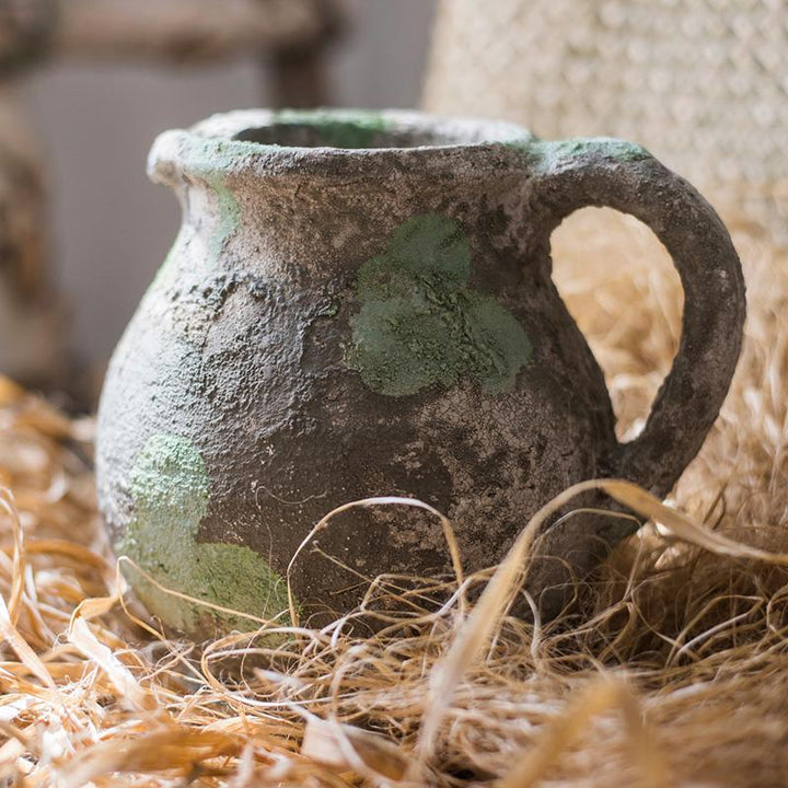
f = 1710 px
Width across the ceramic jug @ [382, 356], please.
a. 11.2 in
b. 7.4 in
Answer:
b. 7.4 in
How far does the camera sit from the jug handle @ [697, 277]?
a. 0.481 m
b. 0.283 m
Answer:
a. 0.481 m
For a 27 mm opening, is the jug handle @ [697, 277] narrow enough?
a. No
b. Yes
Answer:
a. No
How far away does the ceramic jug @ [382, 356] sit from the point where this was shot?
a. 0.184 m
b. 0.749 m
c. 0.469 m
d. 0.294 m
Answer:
c. 0.469 m
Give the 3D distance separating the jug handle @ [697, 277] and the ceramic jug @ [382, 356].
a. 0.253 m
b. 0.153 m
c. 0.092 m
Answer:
c. 0.092 m
